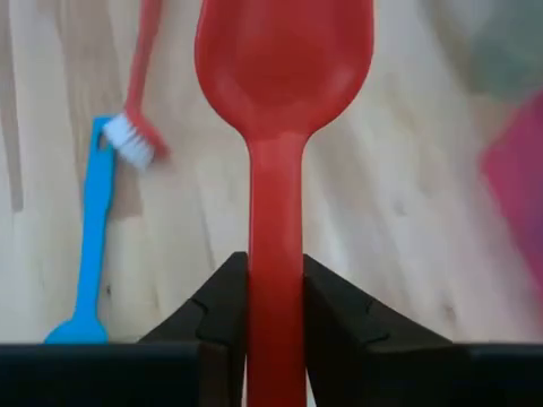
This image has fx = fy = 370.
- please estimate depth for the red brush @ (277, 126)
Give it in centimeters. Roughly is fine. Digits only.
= 10
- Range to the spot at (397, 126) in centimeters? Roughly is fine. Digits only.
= 31
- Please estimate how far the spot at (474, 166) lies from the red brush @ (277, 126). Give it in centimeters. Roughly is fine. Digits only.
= 25
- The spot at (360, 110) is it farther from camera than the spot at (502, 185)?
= yep
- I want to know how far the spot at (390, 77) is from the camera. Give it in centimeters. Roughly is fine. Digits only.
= 32
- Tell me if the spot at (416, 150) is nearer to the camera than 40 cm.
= yep
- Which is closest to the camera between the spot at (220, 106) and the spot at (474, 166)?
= spot at (220, 106)
